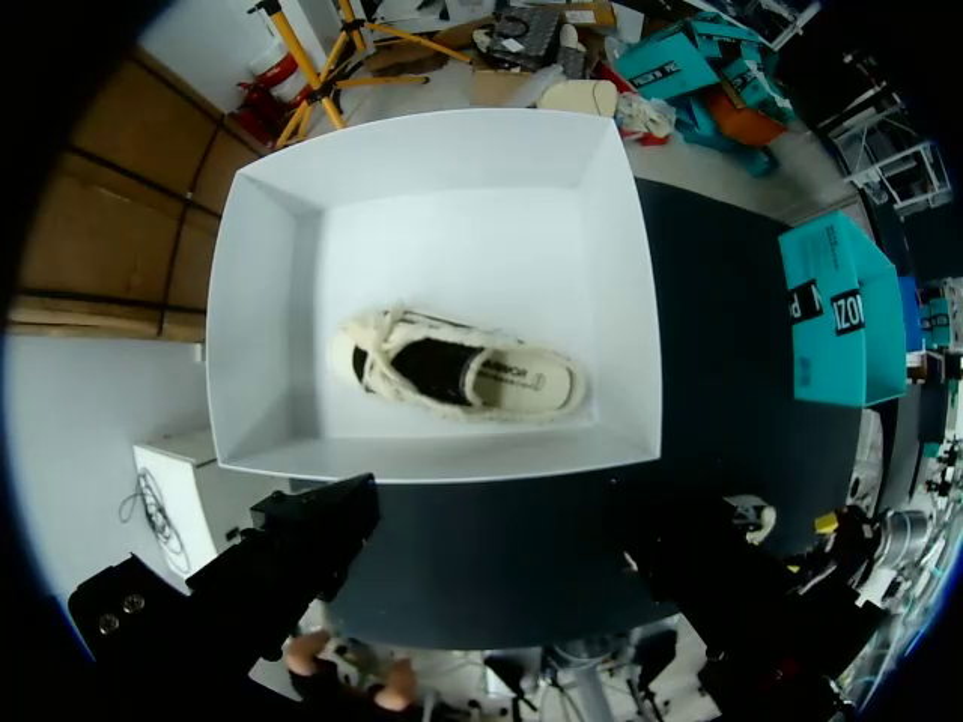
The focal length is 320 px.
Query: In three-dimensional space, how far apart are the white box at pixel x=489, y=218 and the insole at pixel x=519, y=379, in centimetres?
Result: 19.0
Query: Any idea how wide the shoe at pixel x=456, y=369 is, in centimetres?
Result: 8.1
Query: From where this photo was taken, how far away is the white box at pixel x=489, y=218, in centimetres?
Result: 34.0
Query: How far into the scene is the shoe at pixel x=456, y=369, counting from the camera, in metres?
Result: 0.273
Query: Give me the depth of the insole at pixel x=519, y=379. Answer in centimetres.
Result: 31.6
